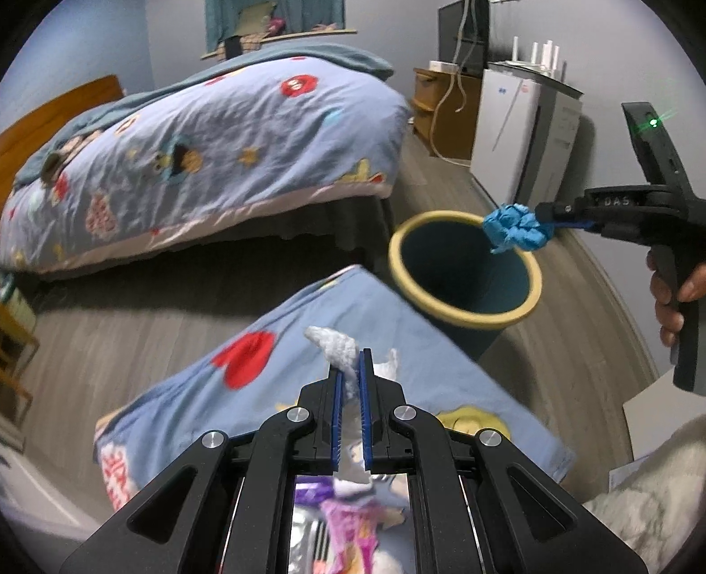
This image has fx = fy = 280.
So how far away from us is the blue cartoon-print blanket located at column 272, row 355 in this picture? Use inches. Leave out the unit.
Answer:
13.2
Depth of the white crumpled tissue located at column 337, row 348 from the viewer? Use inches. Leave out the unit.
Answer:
4.9
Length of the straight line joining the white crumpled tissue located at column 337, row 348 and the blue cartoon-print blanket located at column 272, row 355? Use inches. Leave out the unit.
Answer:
9.4
